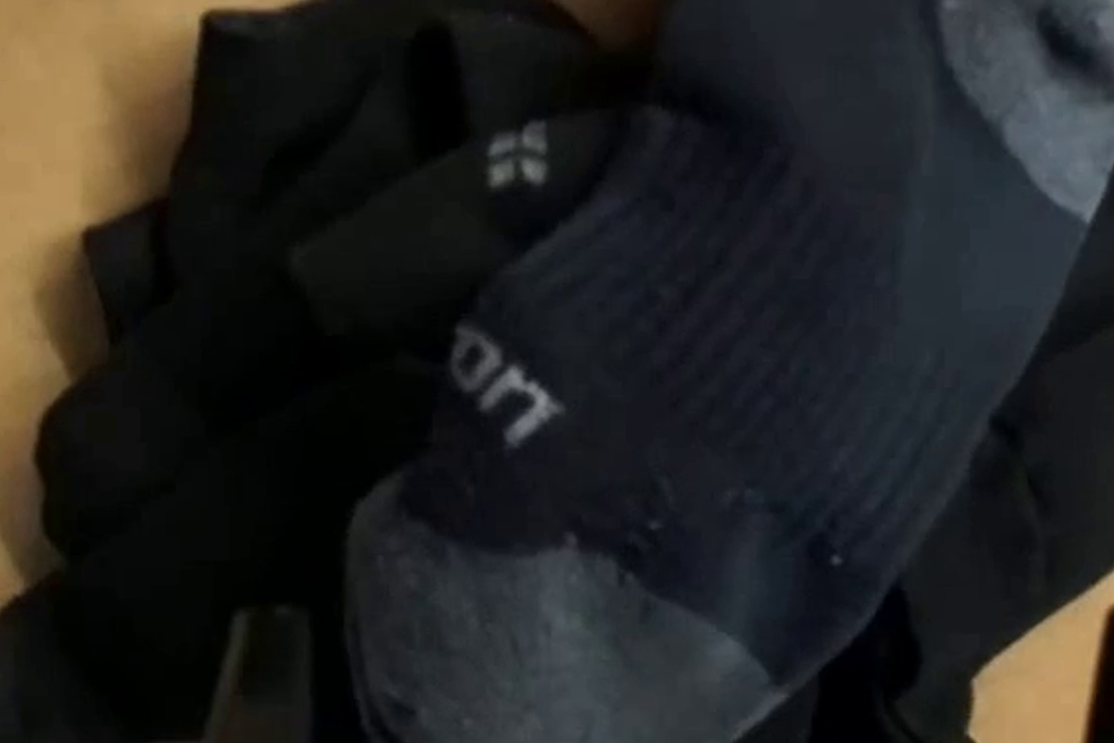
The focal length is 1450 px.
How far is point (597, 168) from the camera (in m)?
0.204
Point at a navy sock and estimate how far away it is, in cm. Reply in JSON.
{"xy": [735, 366], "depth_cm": 18.7}
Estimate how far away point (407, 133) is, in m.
0.216
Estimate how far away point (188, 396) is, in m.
0.238
